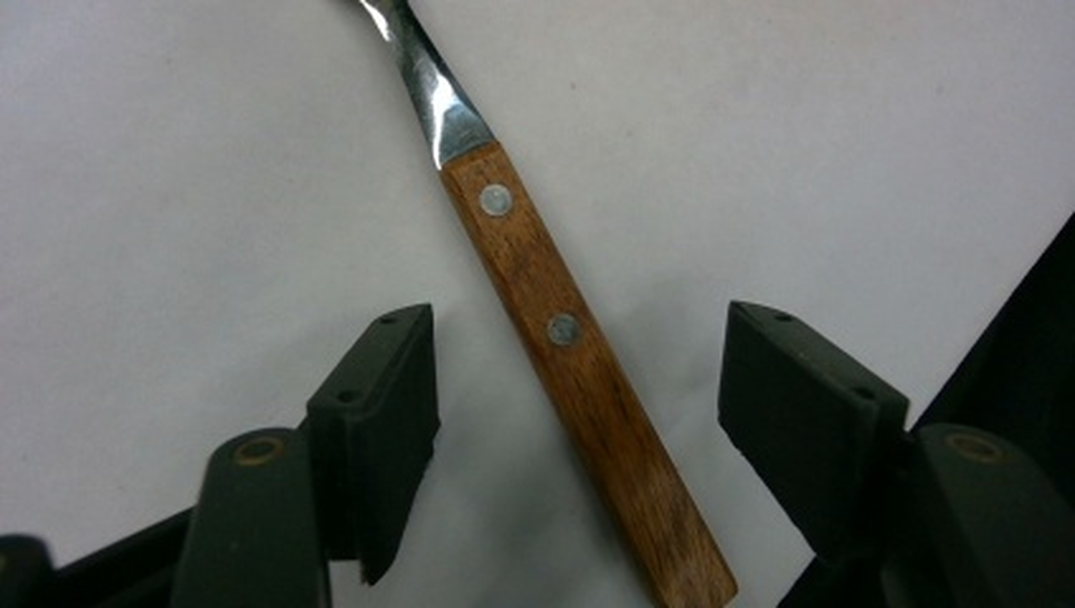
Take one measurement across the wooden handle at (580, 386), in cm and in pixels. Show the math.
Real size ~ 1.6 cm
Edge pixels: (550, 402), (620, 365)
Size in the image = sqrt((620 - 550)**2 + (402 - 365)**2) = 79 px
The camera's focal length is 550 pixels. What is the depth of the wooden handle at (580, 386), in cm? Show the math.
Distance from the camera = focal length * real size / size in the image = 550 * 1.6 / 79 = 11.1 cm
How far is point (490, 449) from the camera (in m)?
0.111
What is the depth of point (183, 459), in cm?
10.4
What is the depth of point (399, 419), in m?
0.073
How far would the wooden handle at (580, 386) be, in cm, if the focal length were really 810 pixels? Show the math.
Distance from the camera = focal length * real size / size in the image = 810 * 1.6 / 79 = 16.4 cm
